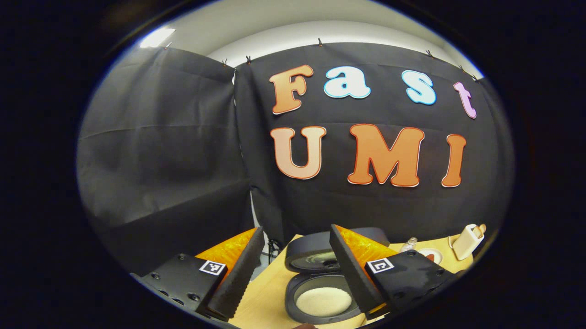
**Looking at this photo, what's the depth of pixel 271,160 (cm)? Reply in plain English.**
95.7 cm from the camera.

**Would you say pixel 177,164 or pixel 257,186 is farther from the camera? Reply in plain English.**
Pixel 257,186 is farther.

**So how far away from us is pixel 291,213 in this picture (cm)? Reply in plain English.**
It's roughly 92.8 cm from the lens.

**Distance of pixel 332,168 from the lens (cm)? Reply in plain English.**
Maybe 70.6 cm.

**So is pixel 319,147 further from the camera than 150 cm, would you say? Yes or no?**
no

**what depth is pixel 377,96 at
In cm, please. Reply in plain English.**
It's about 53.1 cm away.

